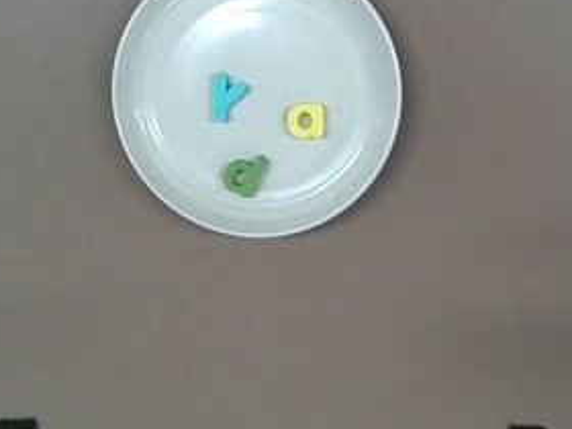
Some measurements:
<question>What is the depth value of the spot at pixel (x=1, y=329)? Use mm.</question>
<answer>It's roughly 623 mm from the lens.</answer>
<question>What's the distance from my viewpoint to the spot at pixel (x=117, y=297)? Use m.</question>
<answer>0.607 m.</answer>
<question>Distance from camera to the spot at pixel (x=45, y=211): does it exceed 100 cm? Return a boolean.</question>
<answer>false</answer>
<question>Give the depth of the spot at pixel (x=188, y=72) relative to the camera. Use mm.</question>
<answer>It's roughly 554 mm from the lens.</answer>
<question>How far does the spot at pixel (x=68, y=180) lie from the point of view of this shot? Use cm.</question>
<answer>59.0 cm, roughly.</answer>
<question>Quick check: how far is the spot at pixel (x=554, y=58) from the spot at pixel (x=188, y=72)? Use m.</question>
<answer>Around 0.255 m, point to point.</answer>
